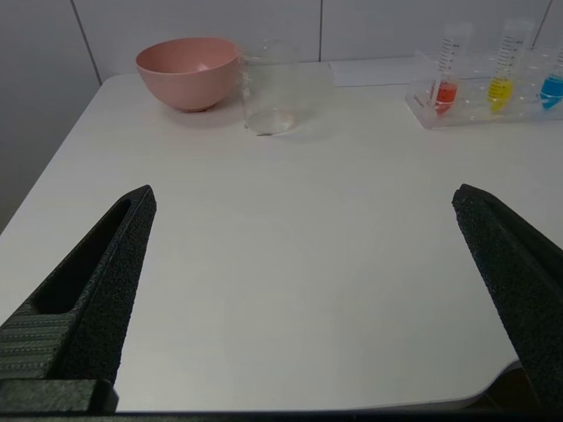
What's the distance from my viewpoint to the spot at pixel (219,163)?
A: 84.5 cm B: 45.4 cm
B
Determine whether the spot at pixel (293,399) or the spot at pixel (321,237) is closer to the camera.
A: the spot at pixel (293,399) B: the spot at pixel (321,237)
A
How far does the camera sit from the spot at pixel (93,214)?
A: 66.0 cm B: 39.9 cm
B
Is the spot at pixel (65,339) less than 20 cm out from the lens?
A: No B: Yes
B
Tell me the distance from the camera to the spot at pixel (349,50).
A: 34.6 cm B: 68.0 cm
B
